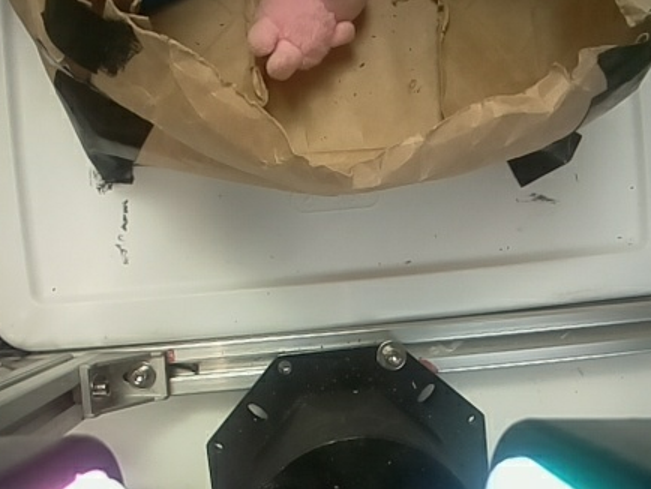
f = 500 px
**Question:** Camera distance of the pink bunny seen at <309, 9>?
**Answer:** It's 26.1 centimeters away.

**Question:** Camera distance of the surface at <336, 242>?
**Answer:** It's 28.3 centimeters away.

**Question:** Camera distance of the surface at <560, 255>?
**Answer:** It's 28.7 centimeters away.

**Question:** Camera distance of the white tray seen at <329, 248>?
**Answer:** It's 28.3 centimeters away.

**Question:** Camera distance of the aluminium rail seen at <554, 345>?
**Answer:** It's 28.3 centimeters away.

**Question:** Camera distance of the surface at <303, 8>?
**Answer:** It's 26.0 centimeters away.

